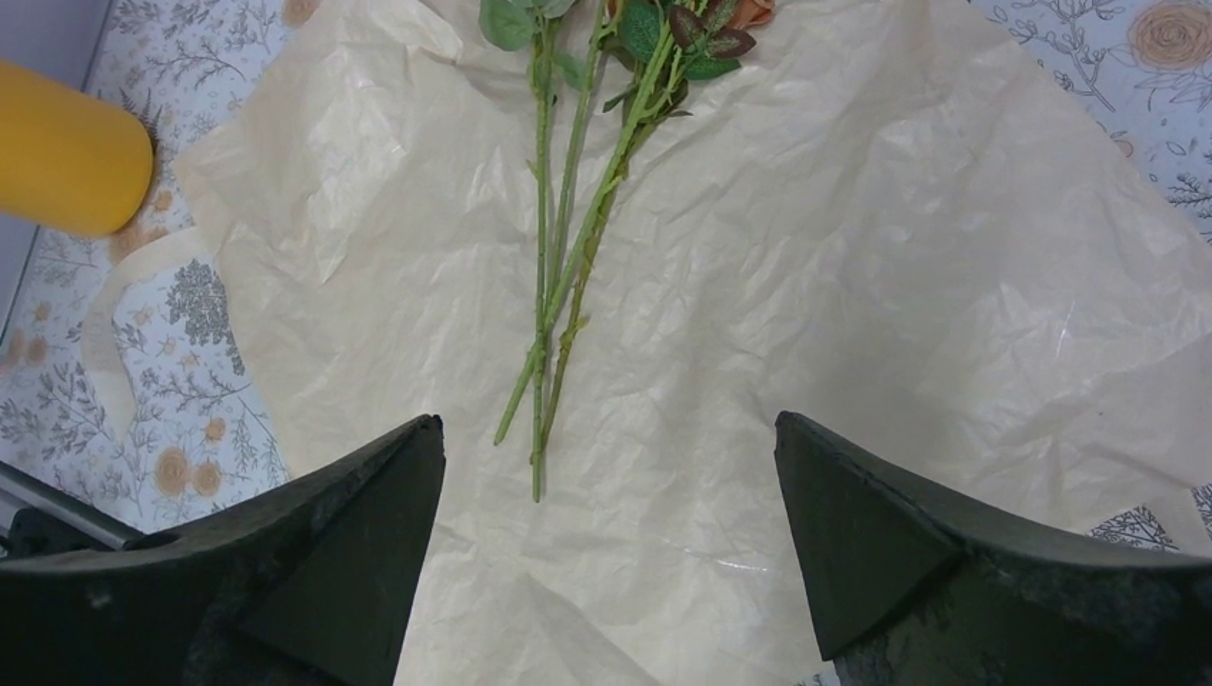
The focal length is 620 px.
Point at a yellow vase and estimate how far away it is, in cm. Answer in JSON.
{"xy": [73, 139], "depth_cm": 49.1}
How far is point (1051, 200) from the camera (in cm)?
31.5
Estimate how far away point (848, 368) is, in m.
0.344
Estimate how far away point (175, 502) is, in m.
0.495
